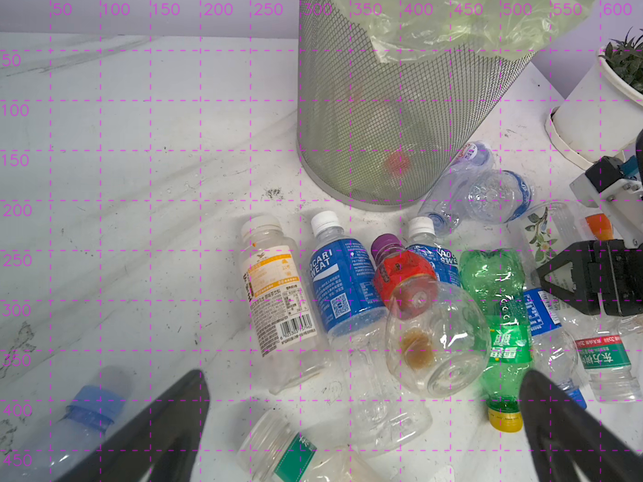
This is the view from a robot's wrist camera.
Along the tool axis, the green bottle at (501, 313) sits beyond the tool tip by 0.15 m.
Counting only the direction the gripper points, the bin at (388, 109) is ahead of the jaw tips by 0.22 m.
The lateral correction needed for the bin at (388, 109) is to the right.
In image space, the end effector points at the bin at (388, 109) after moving up.
